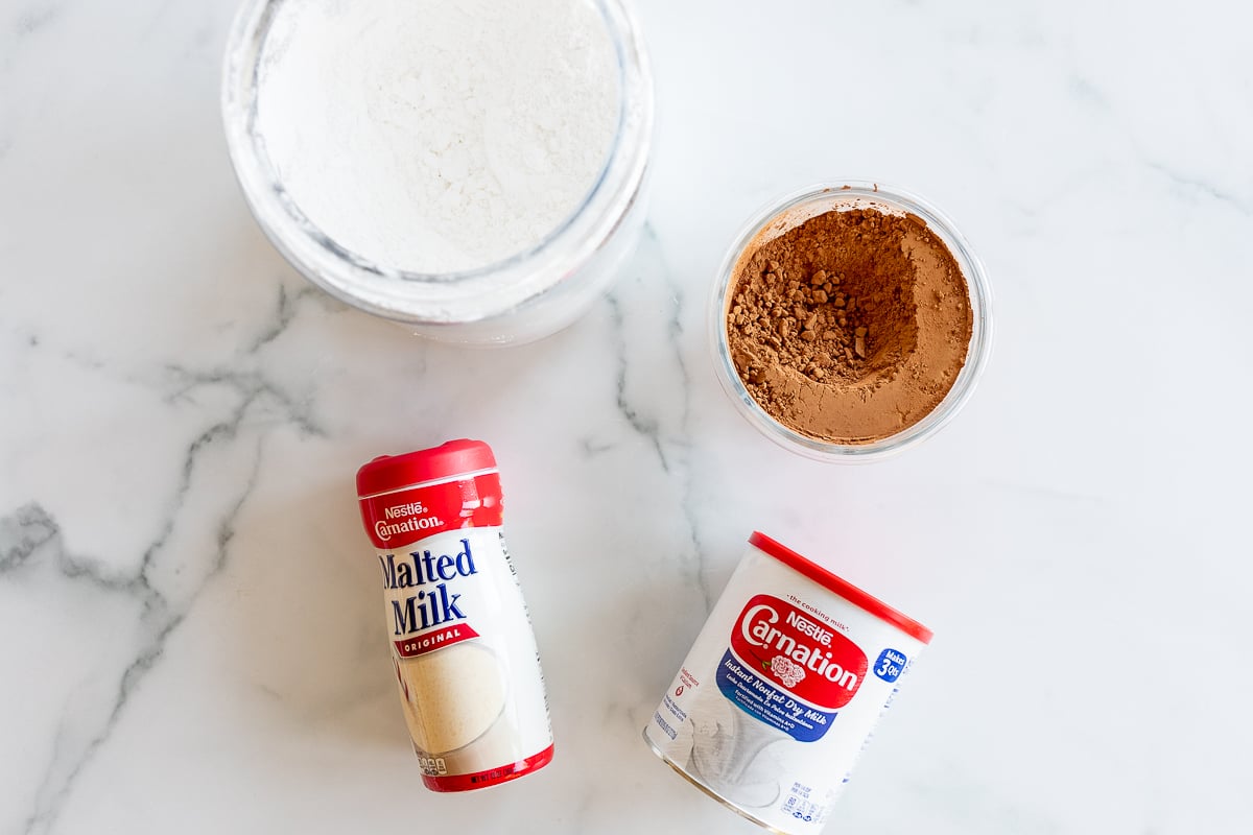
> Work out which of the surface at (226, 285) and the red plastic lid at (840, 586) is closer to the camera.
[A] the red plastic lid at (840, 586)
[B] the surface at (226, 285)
A
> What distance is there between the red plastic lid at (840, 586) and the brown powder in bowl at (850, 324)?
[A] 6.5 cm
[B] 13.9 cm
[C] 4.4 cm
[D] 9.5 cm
B
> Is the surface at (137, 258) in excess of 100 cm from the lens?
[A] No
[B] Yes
A
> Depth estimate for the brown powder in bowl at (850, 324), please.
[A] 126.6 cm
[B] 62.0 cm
B
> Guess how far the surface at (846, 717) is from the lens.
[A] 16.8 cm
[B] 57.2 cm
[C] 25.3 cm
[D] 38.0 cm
B
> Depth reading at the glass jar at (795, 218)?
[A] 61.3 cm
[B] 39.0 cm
A
